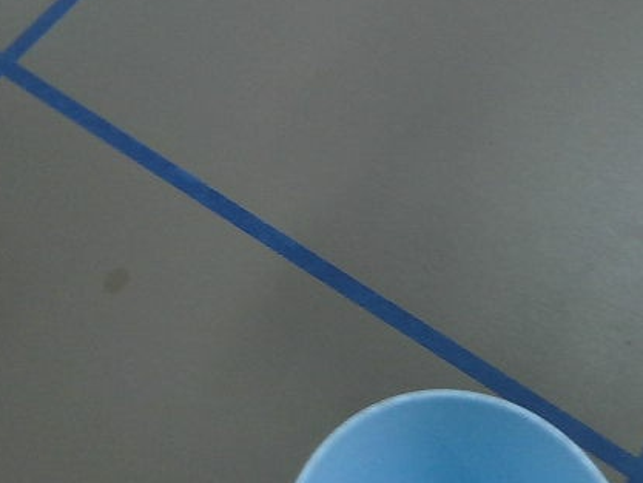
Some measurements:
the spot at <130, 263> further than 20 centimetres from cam Yes.
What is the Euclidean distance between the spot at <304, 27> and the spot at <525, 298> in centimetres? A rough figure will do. My estimate is 20 centimetres.
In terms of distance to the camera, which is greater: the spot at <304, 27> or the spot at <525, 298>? Probably the spot at <304, 27>.
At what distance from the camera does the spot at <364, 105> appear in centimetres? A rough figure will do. It's roughly 39 centimetres from the lens.
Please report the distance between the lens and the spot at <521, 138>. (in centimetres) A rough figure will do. Maybe 38 centimetres.
